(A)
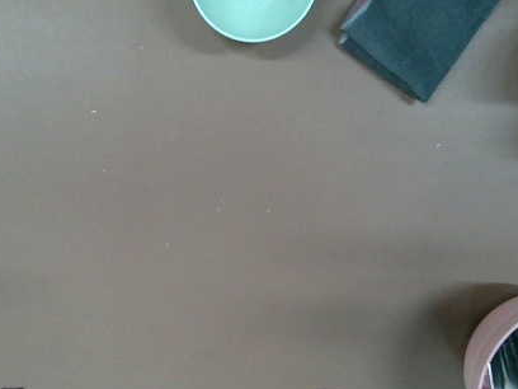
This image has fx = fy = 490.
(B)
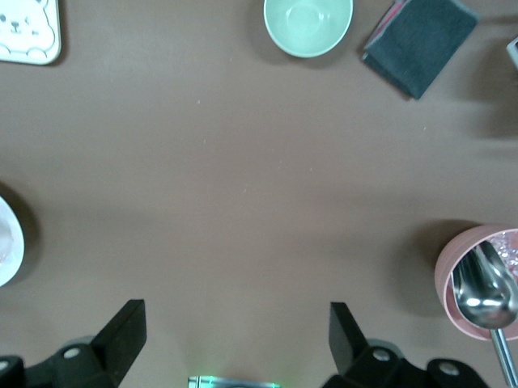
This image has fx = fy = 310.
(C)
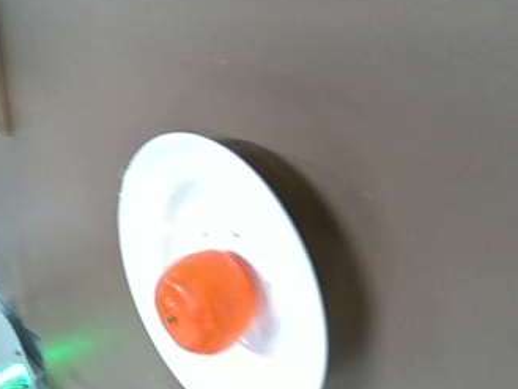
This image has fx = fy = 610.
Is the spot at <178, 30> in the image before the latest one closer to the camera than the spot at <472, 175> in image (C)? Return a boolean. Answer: false
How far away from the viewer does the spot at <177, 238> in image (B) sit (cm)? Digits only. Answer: 56.3
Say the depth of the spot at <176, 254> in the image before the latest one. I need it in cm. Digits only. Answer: 57.1
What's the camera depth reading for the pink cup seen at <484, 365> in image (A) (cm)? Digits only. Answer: 50.9
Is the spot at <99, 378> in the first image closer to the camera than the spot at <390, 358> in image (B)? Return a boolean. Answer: false
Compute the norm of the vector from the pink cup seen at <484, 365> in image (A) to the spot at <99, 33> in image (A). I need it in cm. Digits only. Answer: 51.6
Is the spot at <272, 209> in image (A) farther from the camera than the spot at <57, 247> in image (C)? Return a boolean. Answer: false
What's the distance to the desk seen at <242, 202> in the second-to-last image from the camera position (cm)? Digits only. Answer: 54.4
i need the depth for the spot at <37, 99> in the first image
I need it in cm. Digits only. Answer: 50.0
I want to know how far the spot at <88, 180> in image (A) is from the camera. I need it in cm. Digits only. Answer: 51.8
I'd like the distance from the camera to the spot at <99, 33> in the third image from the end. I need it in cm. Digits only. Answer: 49.7
